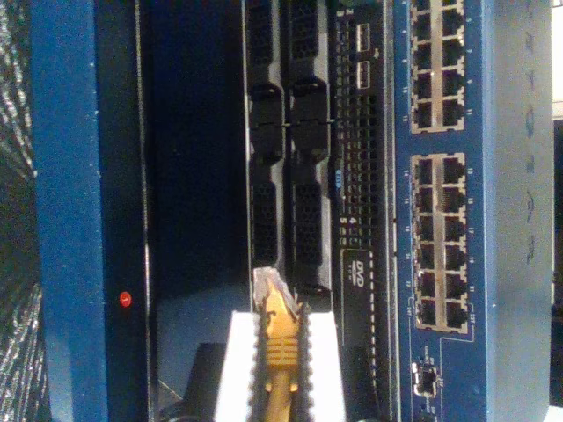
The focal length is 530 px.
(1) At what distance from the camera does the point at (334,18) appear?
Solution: 27.3 centimetres
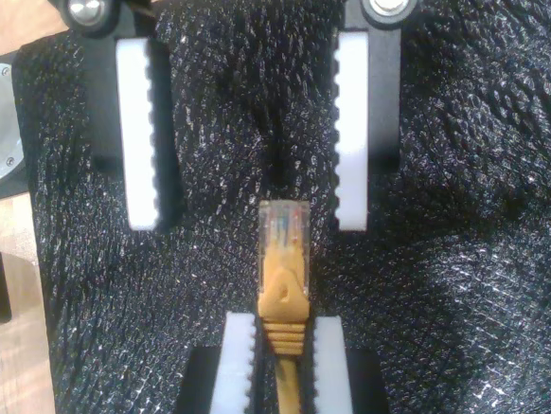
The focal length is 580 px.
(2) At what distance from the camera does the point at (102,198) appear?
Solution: 45.5 centimetres
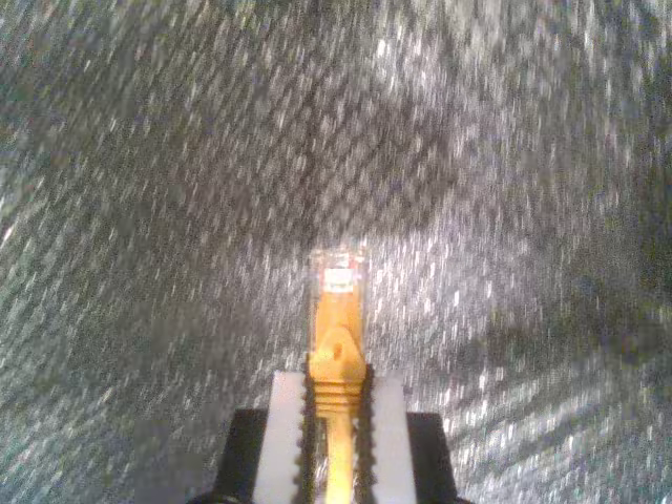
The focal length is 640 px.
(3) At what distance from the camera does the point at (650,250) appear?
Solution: 28.6 centimetres
